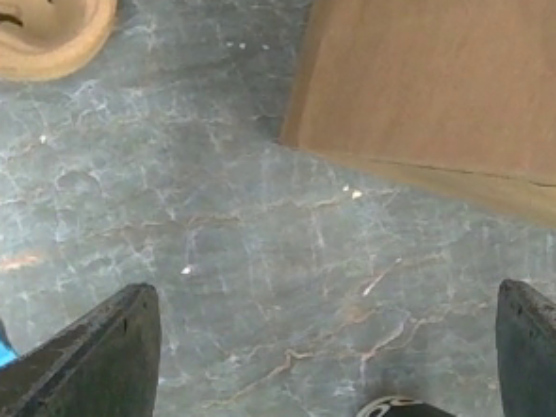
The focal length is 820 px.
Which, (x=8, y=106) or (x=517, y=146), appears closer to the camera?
(x=517, y=146)

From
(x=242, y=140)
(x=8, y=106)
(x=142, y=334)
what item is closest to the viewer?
(x=142, y=334)

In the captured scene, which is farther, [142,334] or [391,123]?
[391,123]

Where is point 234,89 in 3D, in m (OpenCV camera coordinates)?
(-0.024, -0.068, 0.472)

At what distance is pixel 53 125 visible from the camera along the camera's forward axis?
45.2 cm

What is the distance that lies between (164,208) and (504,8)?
269 mm

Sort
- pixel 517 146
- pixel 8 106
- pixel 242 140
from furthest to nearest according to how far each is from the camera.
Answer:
pixel 242 140 > pixel 8 106 > pixel 517 146

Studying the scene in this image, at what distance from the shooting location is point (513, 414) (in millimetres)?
134

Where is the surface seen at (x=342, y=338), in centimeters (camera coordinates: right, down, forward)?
(4.0, 7.9, 49.9)

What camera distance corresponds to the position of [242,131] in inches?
18.72

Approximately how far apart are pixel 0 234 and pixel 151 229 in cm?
8.0

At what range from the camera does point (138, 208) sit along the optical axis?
1.525 ft

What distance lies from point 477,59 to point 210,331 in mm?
276

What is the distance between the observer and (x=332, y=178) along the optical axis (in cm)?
49.0

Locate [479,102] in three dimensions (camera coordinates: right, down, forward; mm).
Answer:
(61, -32, 244)

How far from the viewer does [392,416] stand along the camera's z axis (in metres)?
0.468

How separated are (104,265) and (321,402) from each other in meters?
0.155

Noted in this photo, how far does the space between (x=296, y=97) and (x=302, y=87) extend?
1.1cm

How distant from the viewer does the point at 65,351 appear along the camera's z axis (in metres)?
0.113

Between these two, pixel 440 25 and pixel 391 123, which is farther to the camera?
pixel 391 123

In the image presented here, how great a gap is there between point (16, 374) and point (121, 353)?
21 millimetres

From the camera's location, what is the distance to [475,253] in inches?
20.27

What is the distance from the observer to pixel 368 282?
1.640ft
